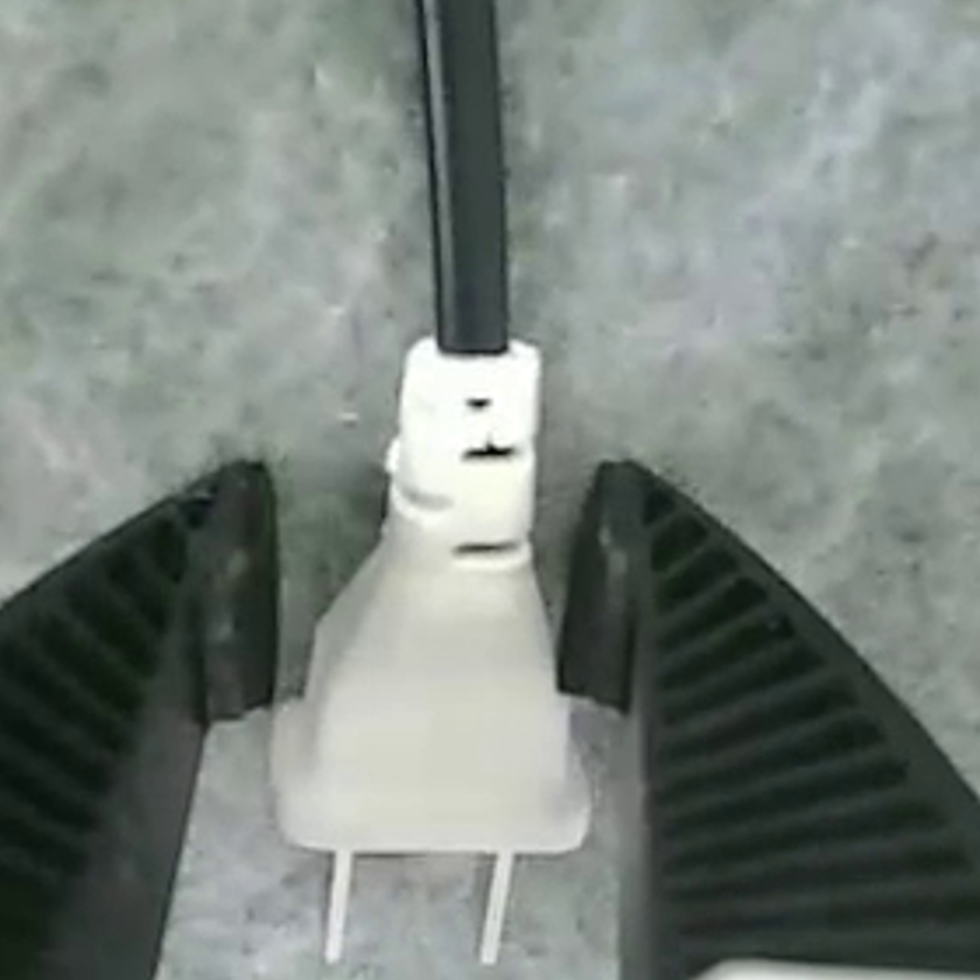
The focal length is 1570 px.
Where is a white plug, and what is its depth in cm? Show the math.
Pixel: (428, 726)
Edges: (430, 341), (430, 852)
Apparent span = 852 - 341 = 511 px
Actual span: about 3.9 cm
Distance from the camera = focal length * actual span / apparent span = 1570 * 3.9 / 511 = 12.0 cm
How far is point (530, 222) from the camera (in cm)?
11.3
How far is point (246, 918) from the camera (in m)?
0.135
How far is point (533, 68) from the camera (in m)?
0.109
